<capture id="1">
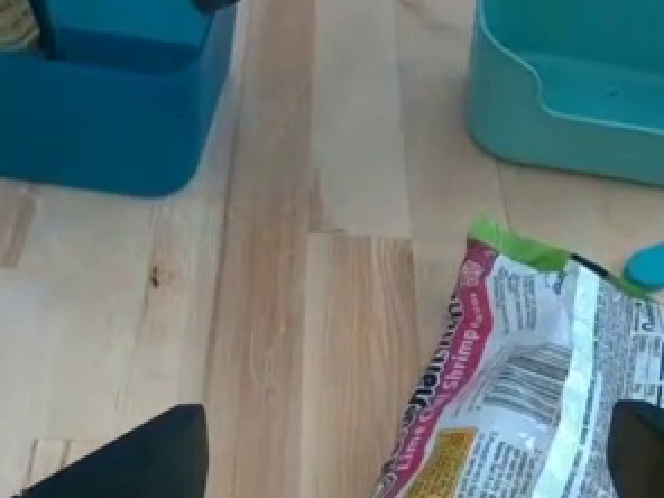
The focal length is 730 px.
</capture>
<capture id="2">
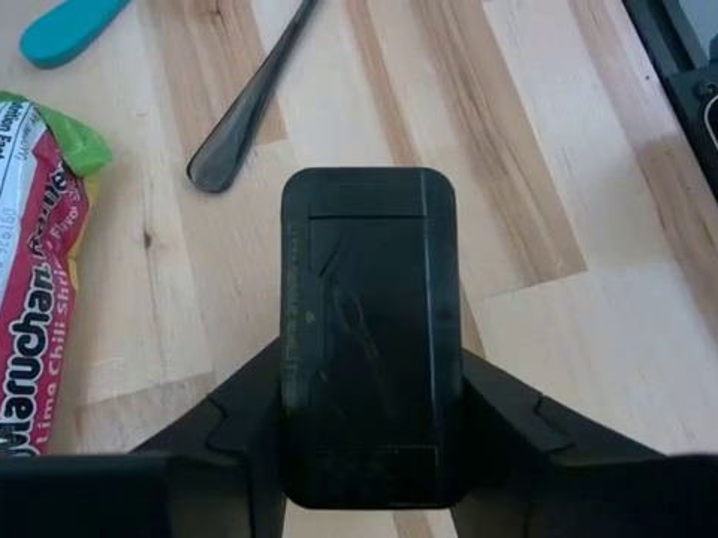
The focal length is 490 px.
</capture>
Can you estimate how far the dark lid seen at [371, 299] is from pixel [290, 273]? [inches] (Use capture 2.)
0.6
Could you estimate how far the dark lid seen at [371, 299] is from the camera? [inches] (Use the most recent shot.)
3.2
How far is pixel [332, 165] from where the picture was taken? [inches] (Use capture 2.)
6.8
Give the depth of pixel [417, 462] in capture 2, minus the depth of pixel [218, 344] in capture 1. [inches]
-7.6
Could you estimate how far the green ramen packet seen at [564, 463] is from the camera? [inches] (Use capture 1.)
7.8
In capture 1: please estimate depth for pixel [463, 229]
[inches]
12.4
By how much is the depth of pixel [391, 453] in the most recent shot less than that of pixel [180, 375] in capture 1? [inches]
7.2
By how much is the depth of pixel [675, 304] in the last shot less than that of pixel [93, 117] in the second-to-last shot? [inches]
4.0
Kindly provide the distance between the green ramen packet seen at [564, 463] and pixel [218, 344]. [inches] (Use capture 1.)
5.1
